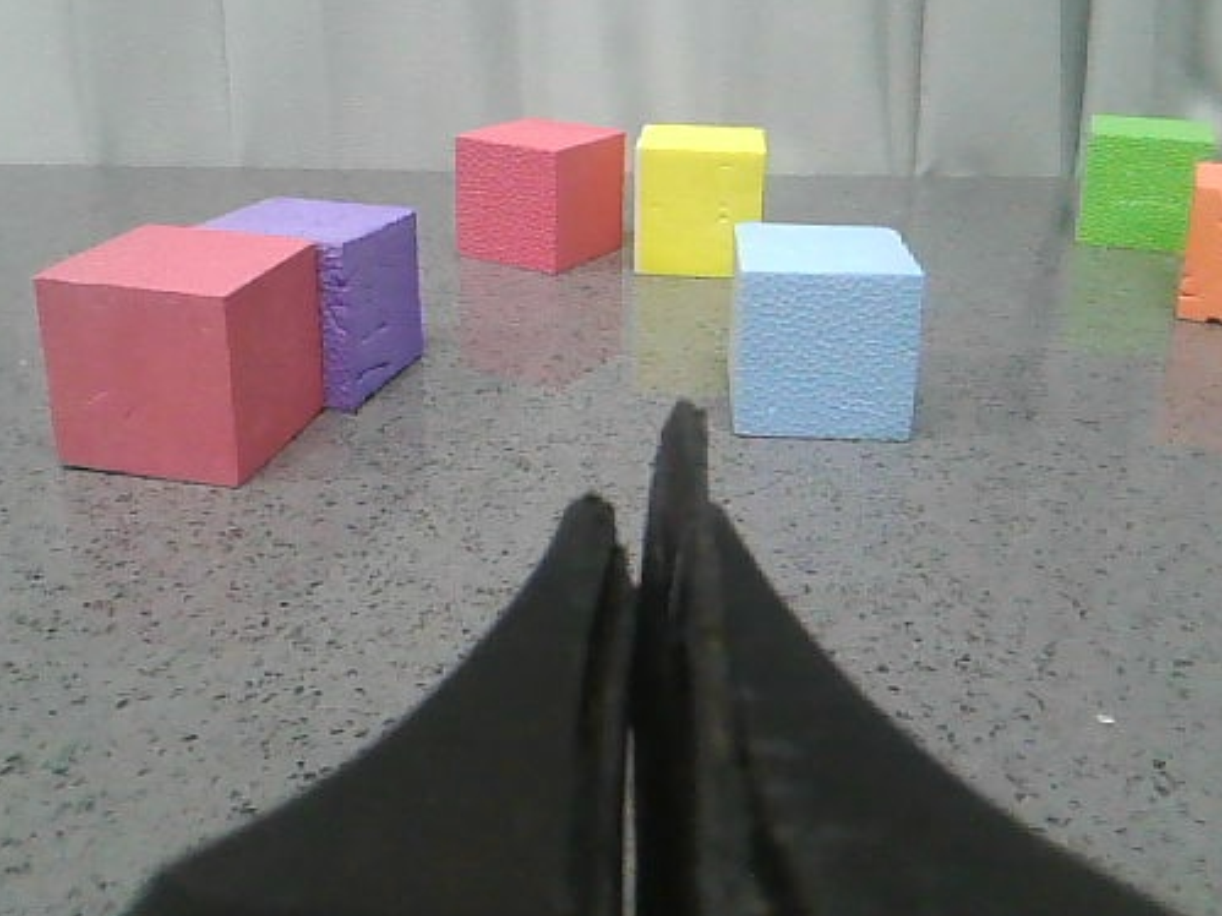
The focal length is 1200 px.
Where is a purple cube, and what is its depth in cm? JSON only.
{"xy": [339, 292], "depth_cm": 40.1}
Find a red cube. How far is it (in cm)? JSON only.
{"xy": [179, 349], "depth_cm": 34.8}
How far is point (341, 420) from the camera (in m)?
0.408
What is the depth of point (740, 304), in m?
0.391
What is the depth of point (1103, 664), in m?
0.287
